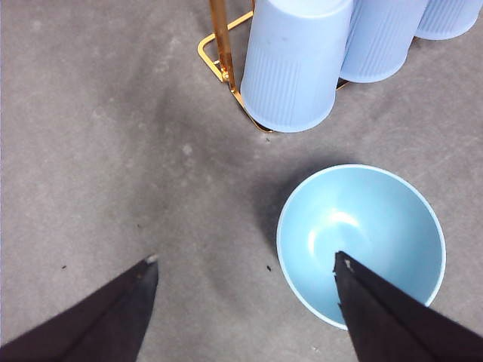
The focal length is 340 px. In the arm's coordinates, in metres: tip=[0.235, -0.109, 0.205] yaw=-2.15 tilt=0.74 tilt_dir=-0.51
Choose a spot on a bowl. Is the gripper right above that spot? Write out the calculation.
Bowl: at (359, 210)
Spot straight below the gripper: (263, 296)
Error right in the picture ≈ 0.087 m
Error up in the picture ≈ 0.069 m
Picture right, in the arm's axes = (cos(yaw), sin(yaw)) = (cos(-2.15), sin(-2.15)) = (-0.547, -0.837)
Picture up, in the arm's axes = (-sin(yaw), cos(yaw)) = (0.837, -0.547)
Move = error right · picture right + error up · picture up = 0.087 · (-0.547, -0.837) + 0.069 · (0.837, -0.547) = (0.010, -0.111) m
Target = tip + move = (0.235, -0.109) + (0.010, -0.111) = (0.245, -0.220) m
Distance to move = √(0.010² + (-0.111)²) = 0.111 m
Lined up (within 0.02 m)? 0.111 ≥ 0.02, so no
